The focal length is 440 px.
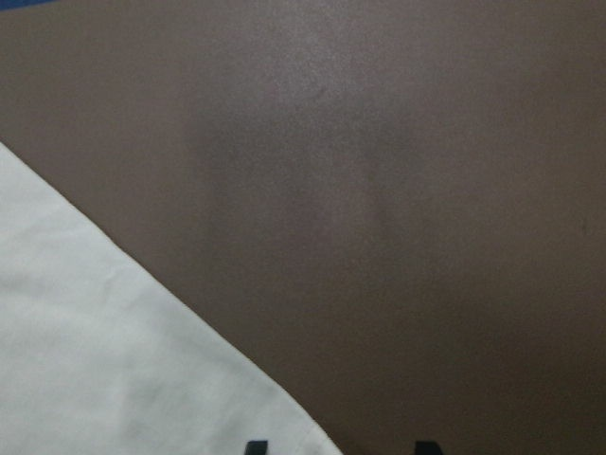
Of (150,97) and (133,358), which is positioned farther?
(150,97)

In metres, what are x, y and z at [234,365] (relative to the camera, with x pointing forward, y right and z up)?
(0.168, -0.027, -0.053)

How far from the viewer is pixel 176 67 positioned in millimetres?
198

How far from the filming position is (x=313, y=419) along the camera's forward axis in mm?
163

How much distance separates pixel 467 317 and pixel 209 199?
0.370ft

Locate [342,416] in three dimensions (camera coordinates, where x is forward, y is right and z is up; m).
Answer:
(0.163, 0.014, -0.071)

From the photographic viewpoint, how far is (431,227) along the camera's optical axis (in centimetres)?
17.5

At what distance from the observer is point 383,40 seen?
193mm

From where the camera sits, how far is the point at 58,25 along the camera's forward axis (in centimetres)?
20.7

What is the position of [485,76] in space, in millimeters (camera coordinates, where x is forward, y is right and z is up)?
(186, 77, 64)

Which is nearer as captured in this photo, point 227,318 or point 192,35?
point 227,318

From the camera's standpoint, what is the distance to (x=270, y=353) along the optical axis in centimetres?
16.9

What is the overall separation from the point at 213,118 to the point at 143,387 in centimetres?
11.3

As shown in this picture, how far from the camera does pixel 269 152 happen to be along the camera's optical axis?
186 millimetres

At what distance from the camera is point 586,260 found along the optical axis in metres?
0.168

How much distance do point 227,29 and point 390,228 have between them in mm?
117

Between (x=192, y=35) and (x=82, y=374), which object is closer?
(x=82, y=374)

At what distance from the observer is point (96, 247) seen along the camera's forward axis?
18.2cm

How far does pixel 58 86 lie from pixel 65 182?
0.154ft

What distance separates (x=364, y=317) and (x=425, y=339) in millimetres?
24
